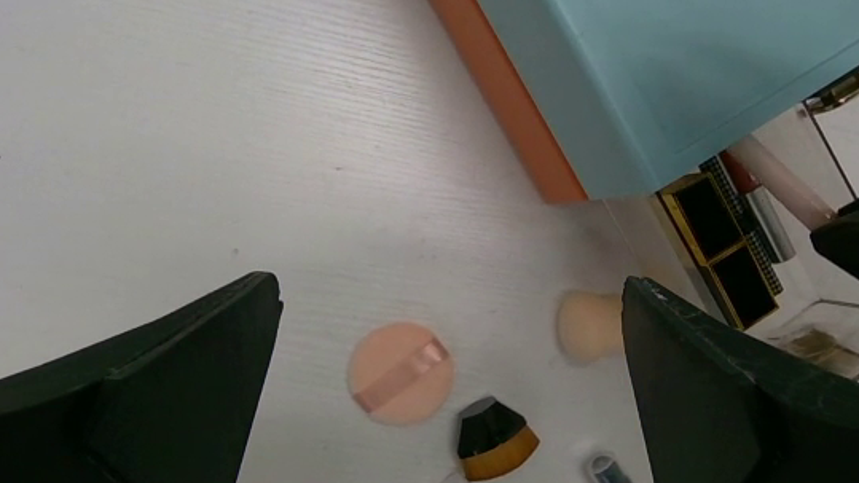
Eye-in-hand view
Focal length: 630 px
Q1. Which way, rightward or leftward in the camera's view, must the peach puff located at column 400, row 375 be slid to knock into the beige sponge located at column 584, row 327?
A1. rightward

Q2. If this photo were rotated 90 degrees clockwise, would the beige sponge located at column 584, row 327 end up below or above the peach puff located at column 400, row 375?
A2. below

